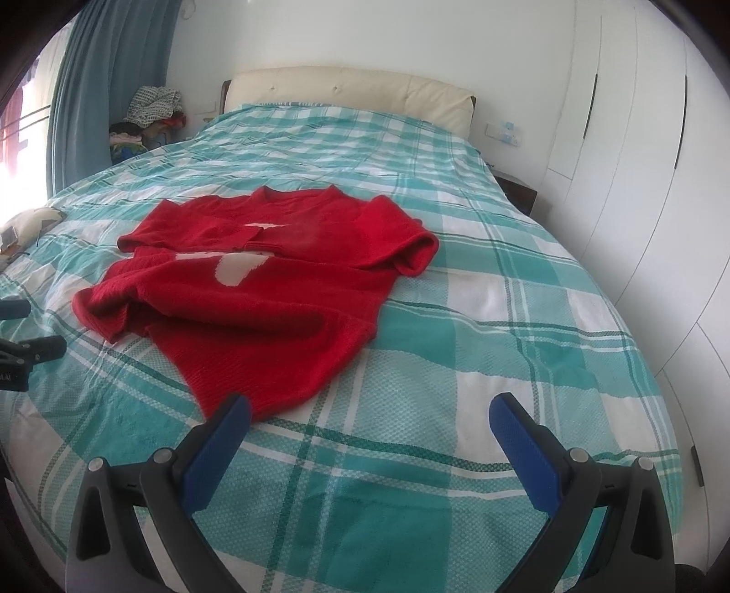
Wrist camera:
Can you tell how much farther the camera is from the spot at (476, 126) than from the spot at (378, 260)?
[A] 114.2 cm [B] 249.4 cm
-> A
How far off is the cream headboard at pixel (347, 91) from whoever took this picture?
[A] 453.4 cm [B] 239.9 cm [C] 126.9 cm [D] 857.0 cm
-> C
Please tell me whether the spot at (195, 116) or the spot at (589, 228) is farther from the camera.
[A] the spot at (589, 228) [B] the spot at (195, 116)
-> B
What's the as-the-crow-flies distance from the spot at (589, 228) to the cream headboard at pixel (347, 91)?
[A] 222.6 cm [B] 155.1 cm
-> B
From this vantage point, how far off is the spot at (427, 162)?
[A] 217.2 cm [B] 100.9 cm
-> B
Estimate how far from the lens the spot at (268, 545) is.
[A] 10.5 cm [B] 5.8 cm
-> A
Please report the distance between the lens and the spot at (516, 531).
[A] 11.5 cm [B] 8.0 cm
-> A
